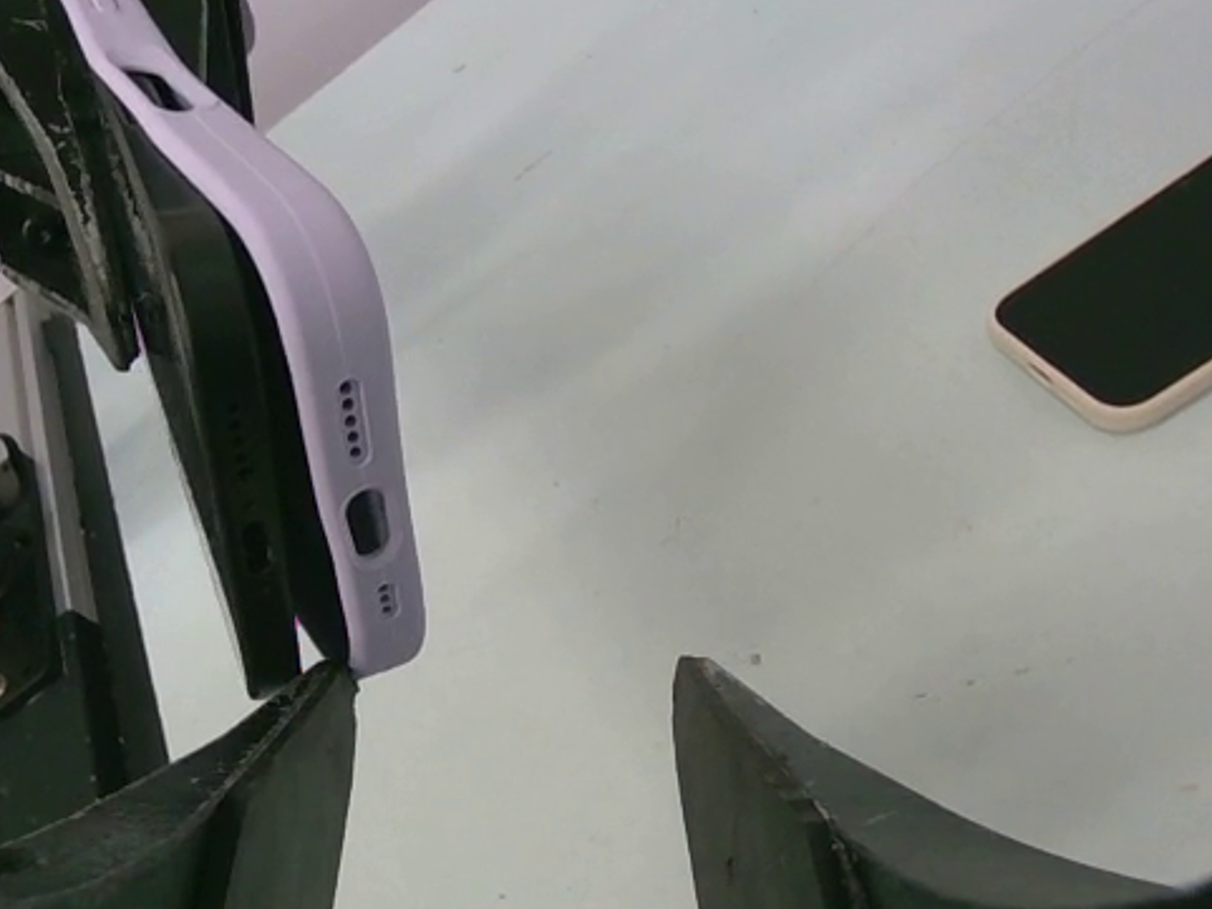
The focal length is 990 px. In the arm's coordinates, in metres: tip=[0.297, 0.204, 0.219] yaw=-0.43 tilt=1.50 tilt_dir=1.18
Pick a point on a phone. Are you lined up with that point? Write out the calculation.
Phone: at (1198, 280)
Where the gripper would land if lowered vertically: (514, 673)
Gap right in the picture ≈ 0.175 m
Gap up in the picture ≈ 0.200 m
Picture right, in the arm's axes = (cos(yaw), sin(yaw)) = (cos(-0.43), sin(-0.43)) = (0.909, -0.417)
Picture up, in the arm's axes = (-sin(yaw), cos(yaw)) = (0.417, 0.909)
Move = gap right × picture right + gap up × picture up = 0.175 × (0.909, -0.417) + 0.200 × (0.417, 0.909) = (0.242, 0.109) m
Target = tip + move = (0.297, 0.204) + (0.242, 0.109) = (0.539, 0.313) m
Length of the move = √(0.242² + 0.109²) = 0.265 m
Lined up (within 0.02 m)? 0.265 ≥ 0.02, so no
